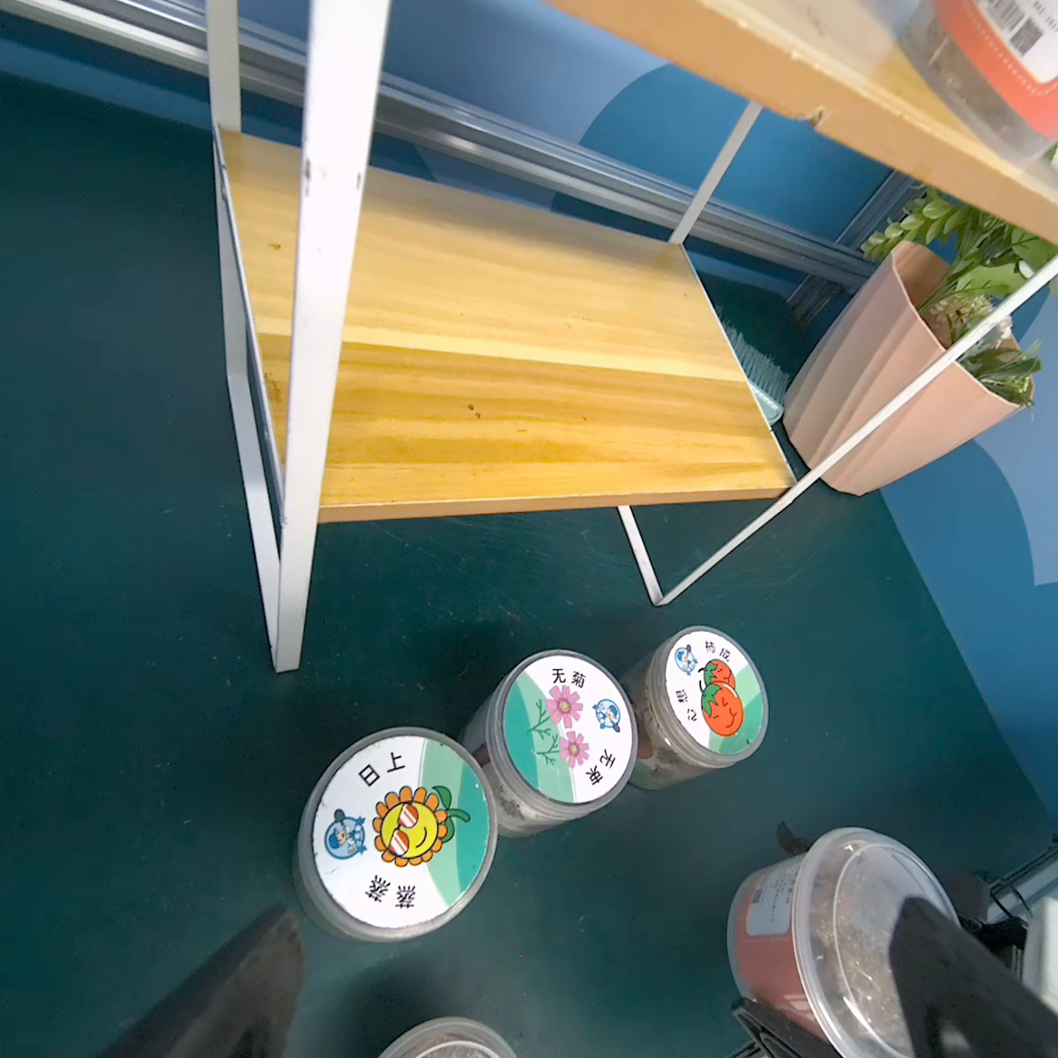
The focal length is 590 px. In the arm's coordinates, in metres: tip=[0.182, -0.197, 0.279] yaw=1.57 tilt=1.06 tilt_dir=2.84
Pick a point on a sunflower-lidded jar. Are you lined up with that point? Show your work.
Sunflower-lidded jar: pixel (398, 835)
Spot straight below the gripper: (387, 923)
Offset right in the picture ~ 0.000 m
Offset up in the picture ~ 0.031 m
Picture right, in the arm's axes = (cos(yaw), sin(yaw)) = (cos(1.57), sin(1.57)) = (0.001, 1.000)
Picture up, in the arm's axes = (-sin(yaw), cos(yaw)) = (-1.000, 0.001)
Move = offset right * picture right + offset up * picture up = 0.000 * (0.001, 1.000) + 0.031 * (-1.000, 0.001) = (-0.031, 0.000) m
New position = tip + move = (0.182, -0.197) + (-0.031, 0.000) = (0.151, -0.197) m
Distance to move = sqrt((-0.031)**2 + 0.000**2) = 0.031 m
Lined up (within 0.02 m)? 0.031 >= 0.02, so no
